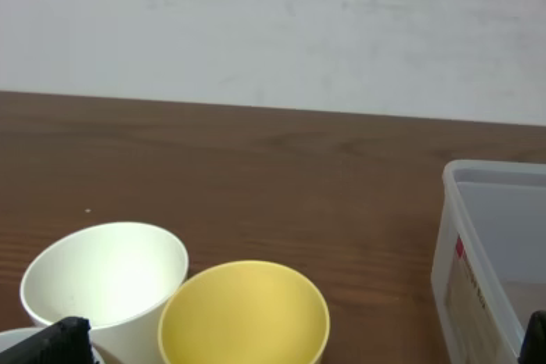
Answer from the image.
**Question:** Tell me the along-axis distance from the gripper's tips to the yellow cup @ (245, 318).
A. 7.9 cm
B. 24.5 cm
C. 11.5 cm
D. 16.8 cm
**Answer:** C.

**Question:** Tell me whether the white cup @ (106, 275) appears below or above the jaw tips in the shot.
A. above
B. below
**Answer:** A.

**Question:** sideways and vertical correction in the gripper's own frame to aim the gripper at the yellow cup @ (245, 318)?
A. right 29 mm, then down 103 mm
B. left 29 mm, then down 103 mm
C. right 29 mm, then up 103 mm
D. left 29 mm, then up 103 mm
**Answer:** B.

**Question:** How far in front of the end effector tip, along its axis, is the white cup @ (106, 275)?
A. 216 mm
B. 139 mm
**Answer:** B.

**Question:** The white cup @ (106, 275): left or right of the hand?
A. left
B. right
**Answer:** A.

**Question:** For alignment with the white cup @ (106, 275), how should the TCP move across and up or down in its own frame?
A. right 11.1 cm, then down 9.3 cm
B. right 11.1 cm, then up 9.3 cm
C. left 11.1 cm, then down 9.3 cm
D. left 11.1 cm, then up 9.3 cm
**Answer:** C.

